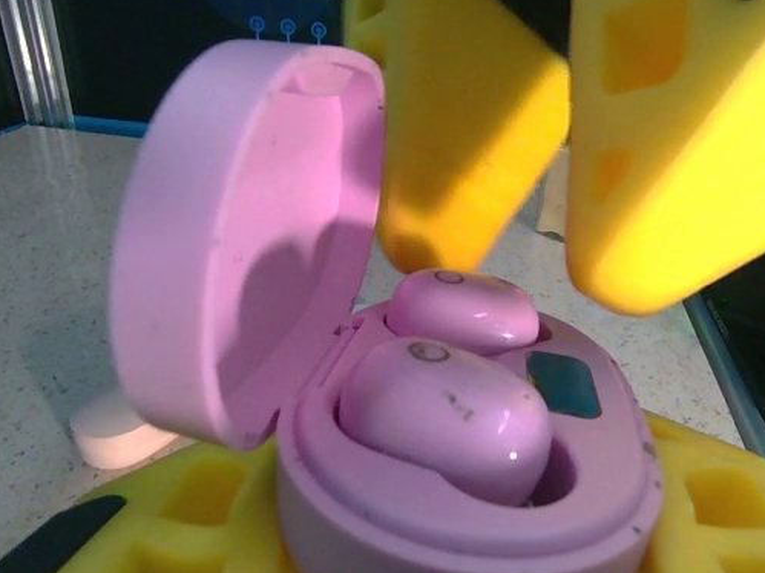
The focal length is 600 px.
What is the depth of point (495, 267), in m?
0.481
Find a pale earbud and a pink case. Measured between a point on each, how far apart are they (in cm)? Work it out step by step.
Pale earbud: at (422, 400), depth: about 5.3 cm
Pink case: at (196, 324), depth: about 4.3 cm
Gap across the image: about 1.8 cm
Depth gap = 5.3 - 4.3 = 1.0 cm
Straight-line distance = sqrt(gap across the image^2 + depth gap^2) = sqrt(1.8^2 + 1.0^2) = 2.1 cm
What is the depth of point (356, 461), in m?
0.051
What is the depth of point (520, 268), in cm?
48.6
